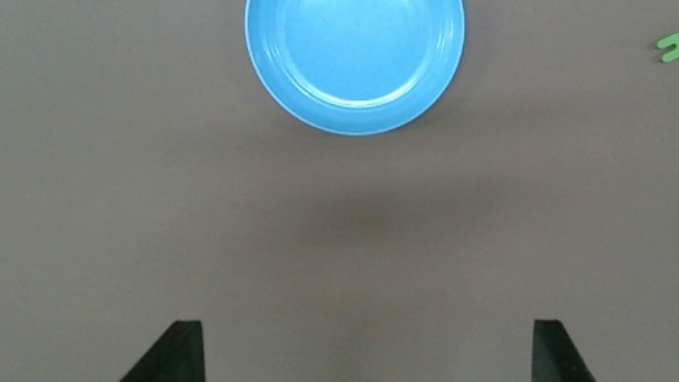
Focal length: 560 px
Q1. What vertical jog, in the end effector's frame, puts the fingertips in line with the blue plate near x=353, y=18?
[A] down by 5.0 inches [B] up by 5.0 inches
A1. B

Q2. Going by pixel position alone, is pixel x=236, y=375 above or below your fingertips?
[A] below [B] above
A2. A

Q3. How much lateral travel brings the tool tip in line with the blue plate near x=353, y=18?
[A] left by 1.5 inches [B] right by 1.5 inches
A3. A

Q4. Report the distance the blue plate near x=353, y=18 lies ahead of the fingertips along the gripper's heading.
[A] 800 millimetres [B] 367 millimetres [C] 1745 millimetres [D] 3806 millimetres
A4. B

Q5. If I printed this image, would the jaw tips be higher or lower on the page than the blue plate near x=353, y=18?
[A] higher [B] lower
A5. B

